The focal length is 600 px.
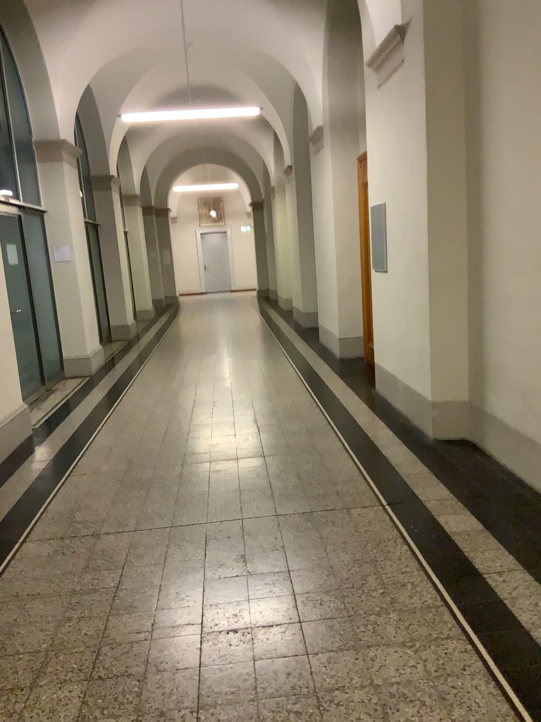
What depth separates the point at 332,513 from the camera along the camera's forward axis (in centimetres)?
338

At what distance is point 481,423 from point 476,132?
1951 millimetres

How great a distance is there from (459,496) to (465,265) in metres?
1.68

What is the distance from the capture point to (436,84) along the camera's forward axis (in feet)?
13.4

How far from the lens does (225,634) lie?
2369 mm

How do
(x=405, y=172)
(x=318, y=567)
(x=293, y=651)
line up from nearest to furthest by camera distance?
1. (x=293, y=651)
2. (x=318, y=567)
3. (x=405, y=172)

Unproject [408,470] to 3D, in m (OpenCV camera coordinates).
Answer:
(0.91, 0.77, 3.91)

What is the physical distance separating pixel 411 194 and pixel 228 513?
2729 millimetres

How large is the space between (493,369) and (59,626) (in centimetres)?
297

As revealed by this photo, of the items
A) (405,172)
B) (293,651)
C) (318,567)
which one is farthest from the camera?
(405,172)

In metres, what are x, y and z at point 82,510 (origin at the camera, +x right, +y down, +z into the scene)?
(-1.13, 0.95, 3.62)

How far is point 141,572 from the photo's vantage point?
9.41ft

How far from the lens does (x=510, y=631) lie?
7.41ft

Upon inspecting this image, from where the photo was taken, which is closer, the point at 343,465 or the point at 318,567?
the point at 318,567

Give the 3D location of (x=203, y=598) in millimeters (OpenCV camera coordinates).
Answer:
(-291, 1072, 2629)

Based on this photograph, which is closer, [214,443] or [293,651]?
[293,651]

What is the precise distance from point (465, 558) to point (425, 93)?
3046 mm

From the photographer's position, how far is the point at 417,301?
4.68m

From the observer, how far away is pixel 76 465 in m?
4.42

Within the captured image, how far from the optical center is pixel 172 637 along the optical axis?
2.37 m

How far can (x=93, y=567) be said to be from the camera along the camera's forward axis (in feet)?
9.65

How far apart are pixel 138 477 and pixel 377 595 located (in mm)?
2086
